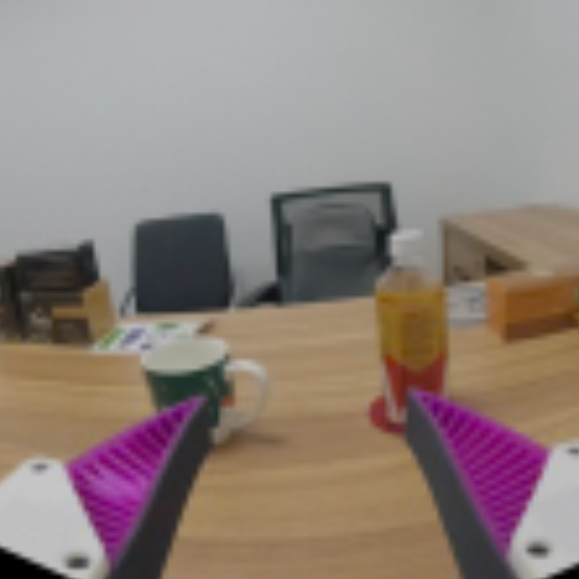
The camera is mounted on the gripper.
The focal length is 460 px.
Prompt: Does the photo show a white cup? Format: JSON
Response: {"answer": true}

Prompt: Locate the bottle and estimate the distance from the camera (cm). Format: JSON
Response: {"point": [414, 326], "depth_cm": 36.9}

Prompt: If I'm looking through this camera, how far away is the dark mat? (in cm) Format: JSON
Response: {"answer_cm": null}

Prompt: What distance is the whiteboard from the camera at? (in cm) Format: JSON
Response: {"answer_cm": null}

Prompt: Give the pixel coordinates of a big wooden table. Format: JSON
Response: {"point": [299, 503]}

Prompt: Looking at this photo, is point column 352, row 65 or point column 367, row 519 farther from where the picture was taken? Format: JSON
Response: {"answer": "point column 352, row 65"}

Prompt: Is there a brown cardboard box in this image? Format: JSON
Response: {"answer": true}

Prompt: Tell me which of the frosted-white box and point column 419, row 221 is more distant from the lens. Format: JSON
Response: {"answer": null}

